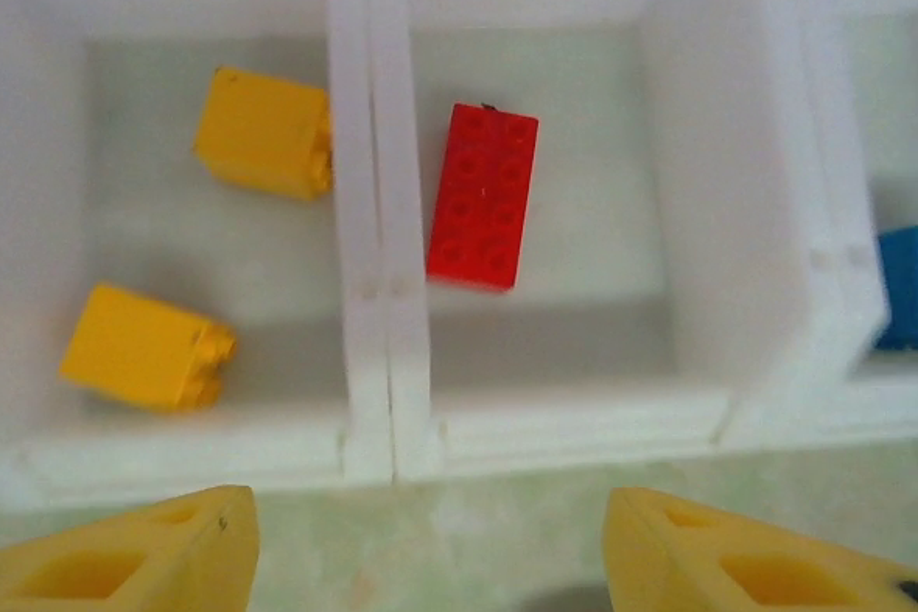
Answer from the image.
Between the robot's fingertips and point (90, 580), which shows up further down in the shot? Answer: point (90, 580)
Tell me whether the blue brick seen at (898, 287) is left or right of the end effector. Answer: right
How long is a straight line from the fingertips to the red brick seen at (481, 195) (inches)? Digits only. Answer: 5.3
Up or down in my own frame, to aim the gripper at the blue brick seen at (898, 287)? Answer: down
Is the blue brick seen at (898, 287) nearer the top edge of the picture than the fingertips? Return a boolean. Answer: true
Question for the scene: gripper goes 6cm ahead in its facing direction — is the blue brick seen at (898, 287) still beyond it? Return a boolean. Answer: true
